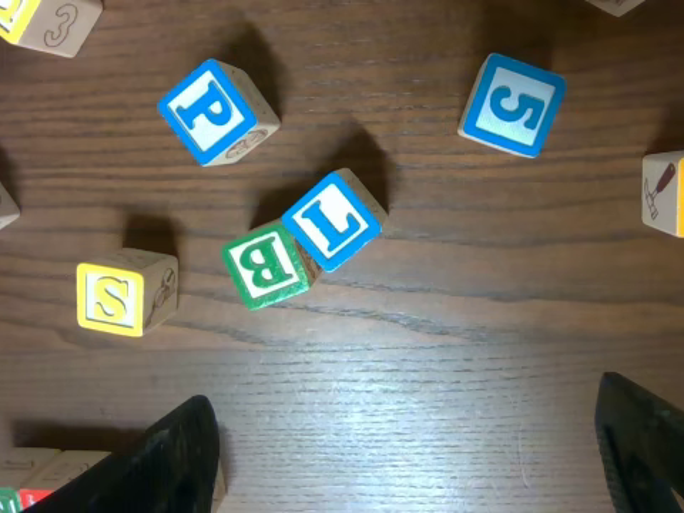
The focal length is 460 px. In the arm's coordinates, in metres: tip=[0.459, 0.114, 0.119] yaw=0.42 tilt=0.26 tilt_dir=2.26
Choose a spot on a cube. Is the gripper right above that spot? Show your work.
Cube: at (517, 91)
Where the gripper would land: (411, 280)
Gap right in the image ≈ 0.039 m
Gap up in the image ≈ 0.079 m
Image right, in the arm's axes = (cos(yaw), sin(yaw)) = (cos(0.42), sin(0.42)) = (0.913, 0.408)
Image up, in the arm's axes = (-sin(yaw), cos(yaw)) = (-0.408, 0.913)
Move = gap right · image right + gap up · image up = 0.039 · (0.913, 0.408) + 0.079 · (-0.408, 0.913) = (0.003, 0.088) m
Target = tip + move = (0.459, 0.114) + (0.003, 0.088) = (0.462, 0.202) m
Length of the move = √(0.003² + 0.088²) = 0.088 m
Lined up (within 0.02 m)? 0.088 ≥ 0.02, so no
